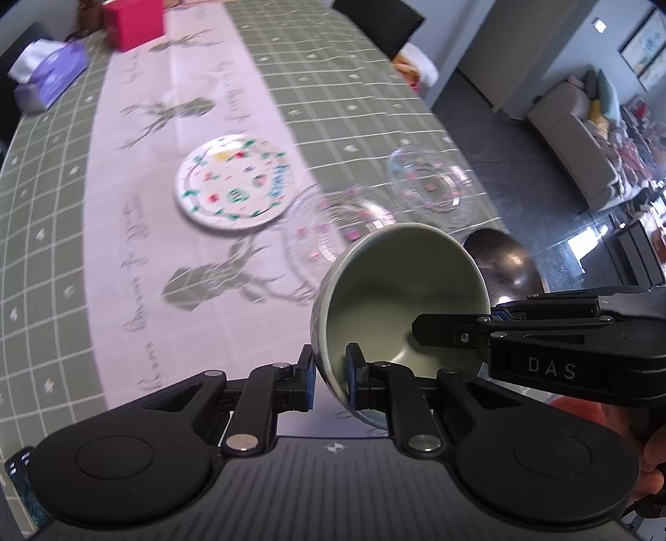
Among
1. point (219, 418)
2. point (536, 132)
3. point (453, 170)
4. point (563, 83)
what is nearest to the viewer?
point (219, 418)

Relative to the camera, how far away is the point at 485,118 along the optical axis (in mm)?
1948

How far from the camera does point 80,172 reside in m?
0.303

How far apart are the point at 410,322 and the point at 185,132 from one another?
0.387 m

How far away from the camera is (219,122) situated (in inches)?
15.12

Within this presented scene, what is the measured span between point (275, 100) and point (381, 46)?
1.222 feet

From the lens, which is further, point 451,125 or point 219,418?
point 451,125

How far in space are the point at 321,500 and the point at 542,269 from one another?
1.870m

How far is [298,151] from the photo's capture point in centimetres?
39.1

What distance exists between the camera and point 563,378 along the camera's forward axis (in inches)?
3.13

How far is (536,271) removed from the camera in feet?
0.937

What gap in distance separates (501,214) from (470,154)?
440 millimetres

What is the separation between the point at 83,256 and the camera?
269 mm

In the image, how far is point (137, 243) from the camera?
0.292 meters

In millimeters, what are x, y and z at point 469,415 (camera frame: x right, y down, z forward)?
(33, 34, 66)

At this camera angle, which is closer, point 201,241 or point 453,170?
point 201,241

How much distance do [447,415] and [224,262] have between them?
27.7 cm

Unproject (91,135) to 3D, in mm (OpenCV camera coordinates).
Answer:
(-369, -217, 328)

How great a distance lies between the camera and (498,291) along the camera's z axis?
304 millimetres

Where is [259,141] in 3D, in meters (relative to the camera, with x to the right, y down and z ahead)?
(-0.097, -0.178, 0.370)

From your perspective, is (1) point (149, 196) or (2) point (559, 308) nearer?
(2) point (559, 308)

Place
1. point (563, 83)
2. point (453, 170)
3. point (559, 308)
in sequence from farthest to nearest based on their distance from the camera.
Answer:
point (563, 83) > point (453, 170) > point (559, 308)

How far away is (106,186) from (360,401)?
0.397 m
